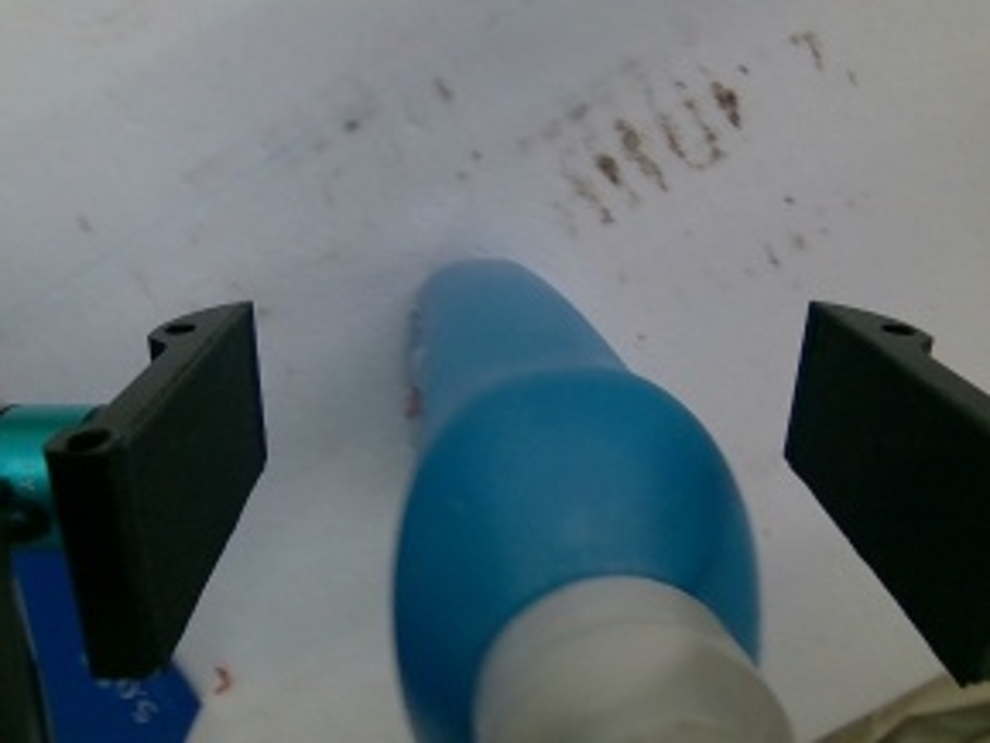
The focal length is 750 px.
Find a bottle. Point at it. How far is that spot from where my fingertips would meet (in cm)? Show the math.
Where the fingertips would meet: at (526, 381), depth ~ 11.4 cm
Bottle: at (577, 597), depth ~ 8.4 cm
Ahead = object depth - fingertip depth = 8.4 - 11.4 = -3.0 cm
Right of the fingertips ~ 0.3 cm
Down from the fingertips ~ 2.3 cm
Distance = sqrt(ahead**2 + right**2 + down**2) = sqrt((-3.0)**2 + 0.3**2 + 2.3**2) = 3.8 cm
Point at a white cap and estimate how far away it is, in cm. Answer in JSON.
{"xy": [614, 665], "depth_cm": 7.3}
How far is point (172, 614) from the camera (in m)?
0.079
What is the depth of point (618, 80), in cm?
24.6
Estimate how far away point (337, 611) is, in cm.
27.4
